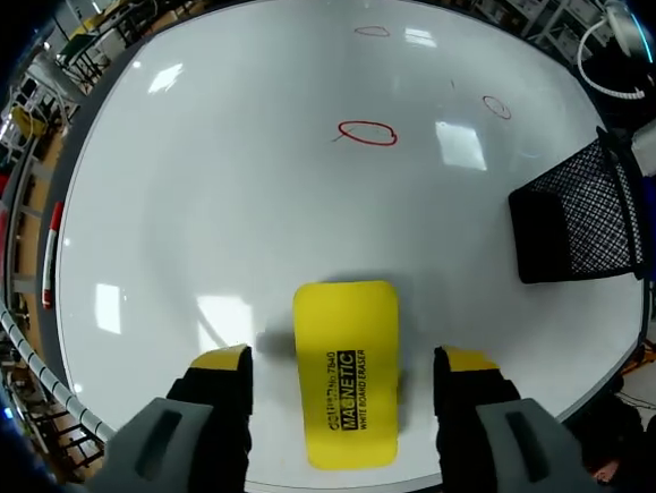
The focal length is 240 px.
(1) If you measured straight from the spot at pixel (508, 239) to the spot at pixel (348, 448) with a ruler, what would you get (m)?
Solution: Around 0.169 meters.
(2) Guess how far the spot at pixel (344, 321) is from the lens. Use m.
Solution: About 0.106 meters.
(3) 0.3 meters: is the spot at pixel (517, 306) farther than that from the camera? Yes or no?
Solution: No
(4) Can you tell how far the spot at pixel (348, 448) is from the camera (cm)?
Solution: It's about 9.2 centimeters away.
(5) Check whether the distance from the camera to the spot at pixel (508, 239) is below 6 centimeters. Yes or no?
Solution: No
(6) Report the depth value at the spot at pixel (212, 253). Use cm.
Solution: It's roughly 13.9 centimeters from the lens.
